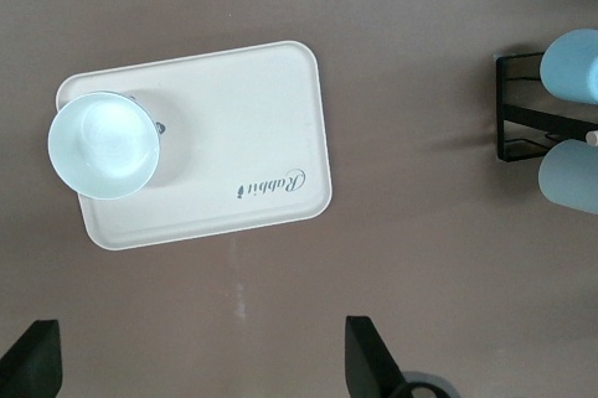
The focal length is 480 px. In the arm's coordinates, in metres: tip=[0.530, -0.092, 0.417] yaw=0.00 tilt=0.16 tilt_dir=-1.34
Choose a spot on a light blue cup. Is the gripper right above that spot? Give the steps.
Light blue cup: at (586, 65)
Where the gripper would land: (213, 112)
Offset right in the picture ≈ 0.343 m
Offset up in the picture ≈ 0.060 m
Picture right, in the arm's axes = (cos(yaw), sin(yaw)) = (cos(0.00), sin(0.00)) = (1.000, 0.000)
Picture up, in the arm's axes = (-sin(yaw), cos(yaw)) = (0.000, 1.000)
Move = offset right · picture right + offset up · picture up = 0.343 · (1.000, 0.000) + 0.060 · (0.000, 1.000) = (0.343, 0.060) m
Goal = tip + move = (0.530, -0.092) + (0.343, 0.060) = (0.873, -0.032) m
Length of the move = √(0.343² + 0.060²) = 0.348 m
Lined up (within 0.02 m)? 0.348 ≥ 0.02, so no
